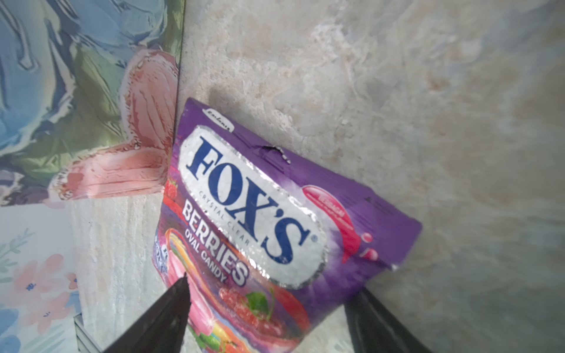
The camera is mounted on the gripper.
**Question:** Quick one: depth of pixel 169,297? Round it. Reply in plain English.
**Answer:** Pixel 169,297 has a depth from the camera of 0.08 metres.

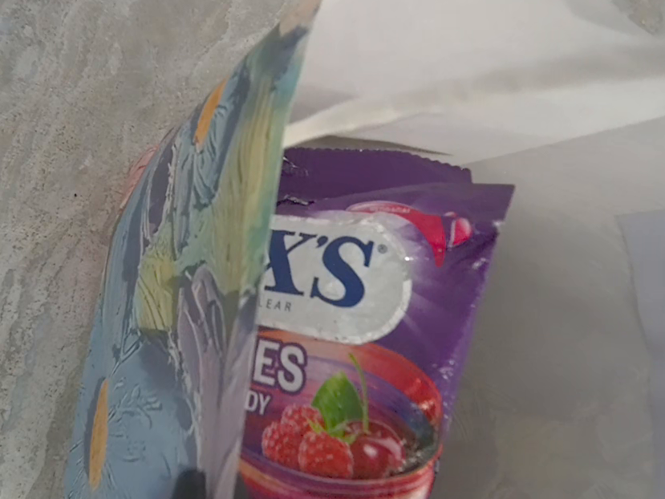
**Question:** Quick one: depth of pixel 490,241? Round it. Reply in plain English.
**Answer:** Pixel 490,241 has a depth from the camera of 0.16 metres.

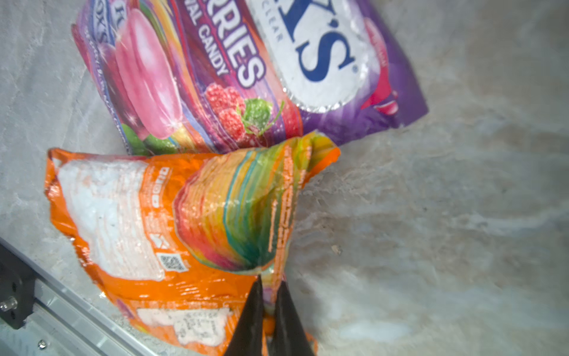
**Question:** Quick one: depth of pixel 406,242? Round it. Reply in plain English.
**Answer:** Pixel 406,242 has a depth from the camera of 0.10 metres.

